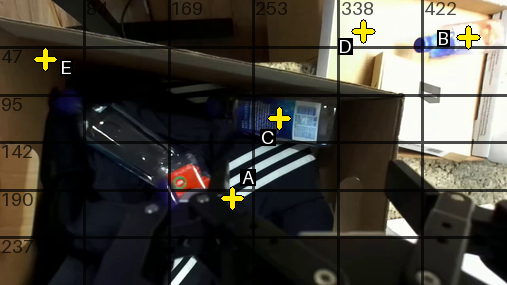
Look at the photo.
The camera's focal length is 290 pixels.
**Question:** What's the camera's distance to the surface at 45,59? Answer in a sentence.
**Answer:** The surface at 45,59 is at a depth of 0.328 m.

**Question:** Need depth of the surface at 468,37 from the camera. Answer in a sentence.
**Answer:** In camera coordinates, the surface at 468,37 has a depth of 0.599 m.

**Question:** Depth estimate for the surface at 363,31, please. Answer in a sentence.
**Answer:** Seen from the camera, the surface at 363,31 lies at a depth of 0.563 m.

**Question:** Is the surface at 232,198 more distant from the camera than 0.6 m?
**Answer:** nope

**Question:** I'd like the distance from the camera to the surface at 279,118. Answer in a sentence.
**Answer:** The surface at 279,118 appears at a camera distance of 0.366 m.

